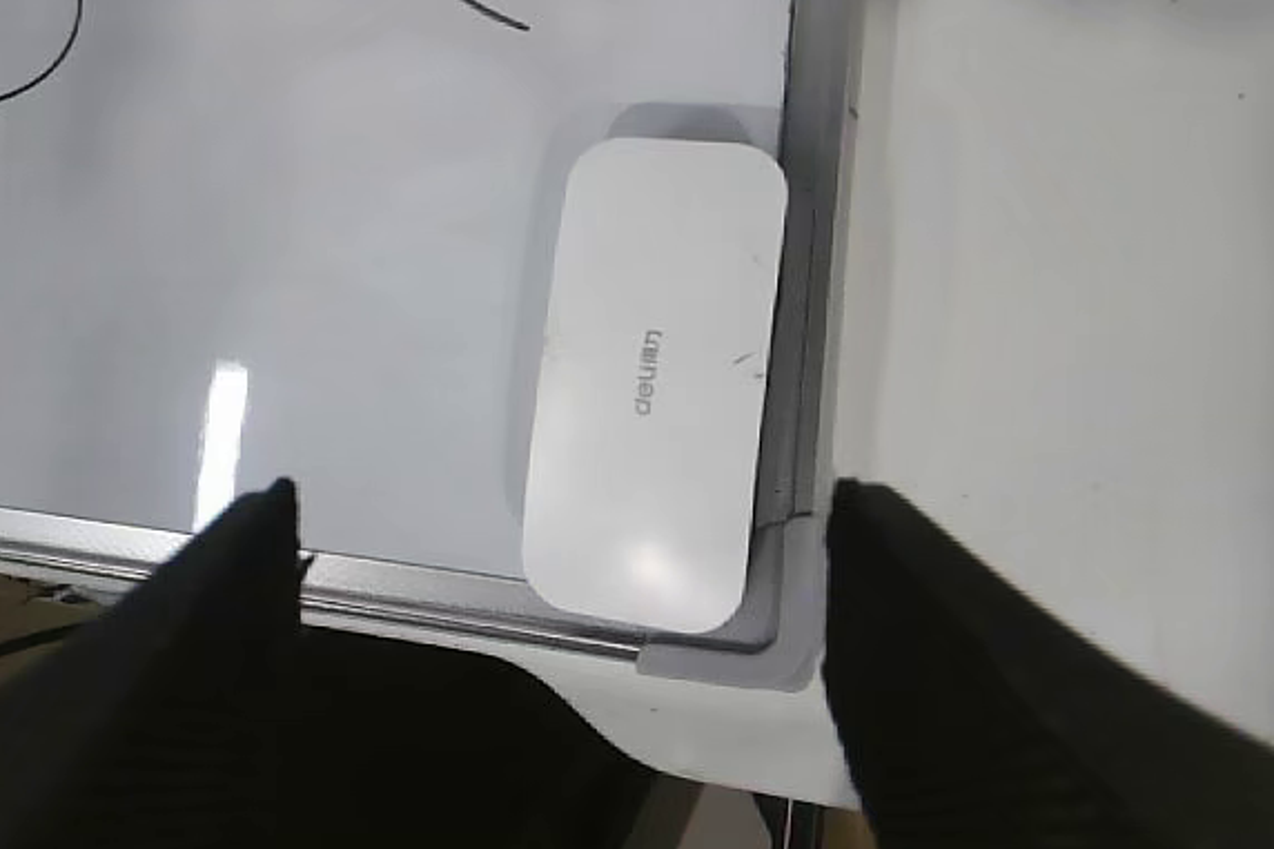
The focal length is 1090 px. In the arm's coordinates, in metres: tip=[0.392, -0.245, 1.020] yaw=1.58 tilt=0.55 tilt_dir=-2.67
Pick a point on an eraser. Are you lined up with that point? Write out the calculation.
Eraser: pixel (655, 382)
Where the gripper would land: (718, 461)
Error right in the image ≈ -0.017 m
Error up in the image ≈ 0.021 m
Image right, in the arm's axes = (cos(yaw), sin(yaw)) = (cos(1.58), sin(1.58)) = (-0.009, 1.000)
Image up, in the arm's axes = (-sin(yaw), cos(yaw)) = (-1.000, -0.009)
Move = error right × image right + error up × image up = -0.017 × (-0.009, 1.000) + 0.021 × (-1.000, -0.009) = (-0.021, -0.017) m
Target = tip + move = (0.392, -0.245) + (-0.021, -0.017) = (0.371, -0.262) m
Distance to move = √((-0.021)² + (-0.017)²) = 0.027 m
Lined up (within 0.02 m)? 0.027 ≥ 0.02, so no
